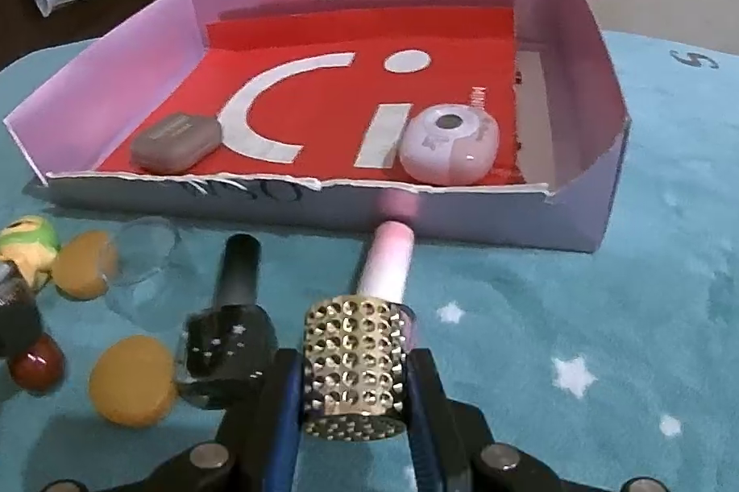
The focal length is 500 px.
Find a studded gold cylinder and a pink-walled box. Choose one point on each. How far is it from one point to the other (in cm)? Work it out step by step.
Studded gold cylinder: pixel (356, 336), depth ≈ 11.3 cm
Pink-walled box: pixel (571, 110), depth ≈ 26.9 cm
Difference in the image plane ≈ 16.5 cm
Depth difference = 26.9 - 11.3 = 15.6 cm
Straight-line distance = √(difference in the image plane² + depth difference²) = √(16.5² + 15.6²) = 22.7 cm
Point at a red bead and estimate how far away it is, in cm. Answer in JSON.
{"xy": [38, 369], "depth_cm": 16.8}
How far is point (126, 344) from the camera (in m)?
0.18
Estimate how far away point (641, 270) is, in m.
0.19
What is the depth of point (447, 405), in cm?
9.1
